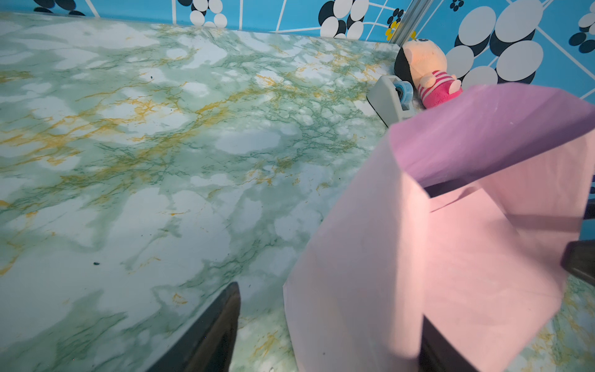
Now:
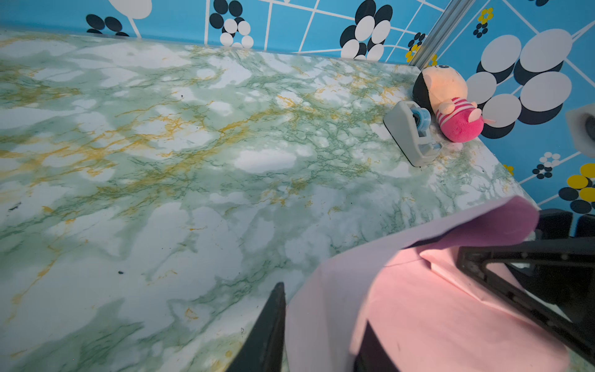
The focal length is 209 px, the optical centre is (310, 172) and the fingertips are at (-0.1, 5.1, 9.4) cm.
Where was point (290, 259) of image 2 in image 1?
[281, 237]
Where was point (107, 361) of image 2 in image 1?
[89, 356]
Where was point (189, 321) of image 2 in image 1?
[178, 306]
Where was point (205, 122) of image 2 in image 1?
[180, 104]
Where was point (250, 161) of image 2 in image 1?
[232, 142]
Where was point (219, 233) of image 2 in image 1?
[203, 216]
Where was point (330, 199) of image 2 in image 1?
[318, 176]
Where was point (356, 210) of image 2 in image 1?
[345, 184]
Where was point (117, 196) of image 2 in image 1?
[85, 184]
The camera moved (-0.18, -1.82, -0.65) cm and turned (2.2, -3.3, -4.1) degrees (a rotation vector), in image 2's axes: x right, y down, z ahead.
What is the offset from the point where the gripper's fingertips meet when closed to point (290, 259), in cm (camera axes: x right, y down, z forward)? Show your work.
In image 1: (281, 237)
Lens distortion: small
Without the rotation = (281, 237) rotated by (-2.2, 3.3, 4.1) degrees = (288, 244)
Disparity in y = 244 − 259 = -15 px
Pixels from centre = 244 − 172 = 72 px
Depth = (focal length × move down − pixels from centre × move ahead) ÷ disparity = (209 × (-1.82) − 72 × (-0.65)) ÷ (-15) = (-380.38 − (-46.8)) ÷ (-15) = -333.58 ÷ (-15) = 22.2 cm
Right of the camera ≈ -2.1 cm
Down from the camera ≈ 8.7 cm
Offset = (right, down, depth) − fingertips = (-2.1, 8.7, 22.2) − (-0.1, 5.1, 9.4) = (-2.0, 3.6, 12.8) cm
Between the fingers? no
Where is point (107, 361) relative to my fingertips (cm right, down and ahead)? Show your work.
In image 1: (89, 356)
Lens distortion: small
Without the rotation = (89, 356) rotated by (-2.2, 3.3, 4.1) degrees = (94, 344)
Disparity in y = 344 − 361 = -17 px
Pixels from centre = 344 − 172 = 172 px
Depth = (focal length × move down − pixels from centre × move ahead) ÷ disparity = (209 × (-1.82) − 172 × (-0.65)) ÷ (-17) = (-380.38 − (-111.8)) ÷ (-17) = -268.58 ÷ (-17) = 15.8 cm
Right of the camera ≈ -15.3 cm
Down from the camera ≈ 13.3 cm
Offset = (right, down, depth) − fingertips = (-15.3, 13.3, 15.8) − (-0.1, 5.1, 9.4) = (-15.2, 8.2, 6.4) cm
Between the fingers? no
